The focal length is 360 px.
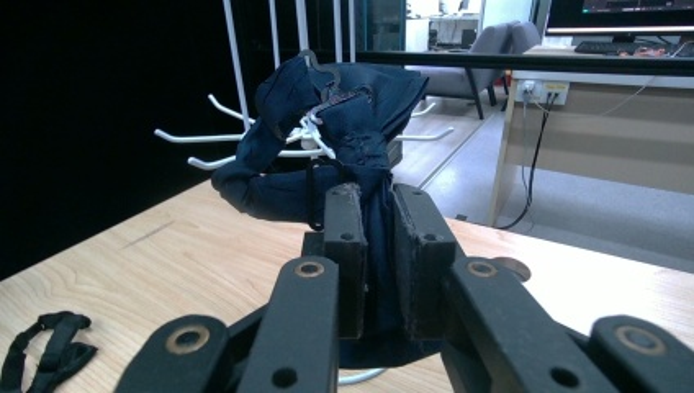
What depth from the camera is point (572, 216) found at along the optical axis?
162.8 centimetres

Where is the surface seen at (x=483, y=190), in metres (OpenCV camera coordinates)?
(0.732, -0.028, 1.893)

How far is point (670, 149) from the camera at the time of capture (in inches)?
45.85

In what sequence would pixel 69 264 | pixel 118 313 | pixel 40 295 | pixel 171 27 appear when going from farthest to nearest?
pixel 171 27 > pixel 69 264 > pixel 40 295 > pixel 118 313

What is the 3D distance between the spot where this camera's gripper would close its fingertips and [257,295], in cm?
32.8

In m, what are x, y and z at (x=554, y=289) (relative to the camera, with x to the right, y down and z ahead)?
(0.228, 0.102, 0.388)

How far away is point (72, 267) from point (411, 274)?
21.36 inches

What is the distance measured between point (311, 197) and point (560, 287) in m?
0.385

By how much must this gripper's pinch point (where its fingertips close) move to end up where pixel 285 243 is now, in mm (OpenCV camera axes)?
(-92, 58, 379)

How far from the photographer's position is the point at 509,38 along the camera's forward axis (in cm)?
236.8

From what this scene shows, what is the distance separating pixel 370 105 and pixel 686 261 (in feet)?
5.763

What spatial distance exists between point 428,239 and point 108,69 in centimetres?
107.3

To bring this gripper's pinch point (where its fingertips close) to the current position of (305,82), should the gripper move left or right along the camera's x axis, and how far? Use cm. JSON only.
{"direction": "left", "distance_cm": 2.3}

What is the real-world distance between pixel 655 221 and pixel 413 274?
199.8 centimetres

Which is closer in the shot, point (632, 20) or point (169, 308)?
point (169, 308)

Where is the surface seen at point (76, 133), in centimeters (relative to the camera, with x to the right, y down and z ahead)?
(-65.1, -15.1, 85.0)

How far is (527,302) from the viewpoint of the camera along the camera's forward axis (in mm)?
61

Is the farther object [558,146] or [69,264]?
[558,146]

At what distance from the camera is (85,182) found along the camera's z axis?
2.911 ft

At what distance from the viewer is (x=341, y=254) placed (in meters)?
0.075

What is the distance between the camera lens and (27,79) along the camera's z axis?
29.91 inches

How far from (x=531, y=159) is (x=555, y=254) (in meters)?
1.068

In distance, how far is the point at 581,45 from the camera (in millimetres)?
1401

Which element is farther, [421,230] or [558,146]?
[558,146]

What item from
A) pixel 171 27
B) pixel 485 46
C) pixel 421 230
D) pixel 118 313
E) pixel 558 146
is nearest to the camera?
pixel 421 230

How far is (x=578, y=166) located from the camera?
1315 millimetres

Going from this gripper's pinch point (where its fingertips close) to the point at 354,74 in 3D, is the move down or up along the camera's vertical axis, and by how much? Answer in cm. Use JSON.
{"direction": "up", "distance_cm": 5.1}
